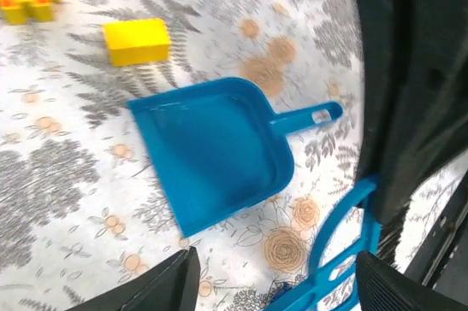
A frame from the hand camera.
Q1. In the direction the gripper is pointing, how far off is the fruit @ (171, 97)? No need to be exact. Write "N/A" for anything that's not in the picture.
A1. N/A

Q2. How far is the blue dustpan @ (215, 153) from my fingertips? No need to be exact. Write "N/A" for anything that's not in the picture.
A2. Roughly 201 millimeters.

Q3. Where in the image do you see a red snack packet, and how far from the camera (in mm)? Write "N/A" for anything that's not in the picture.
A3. N/A

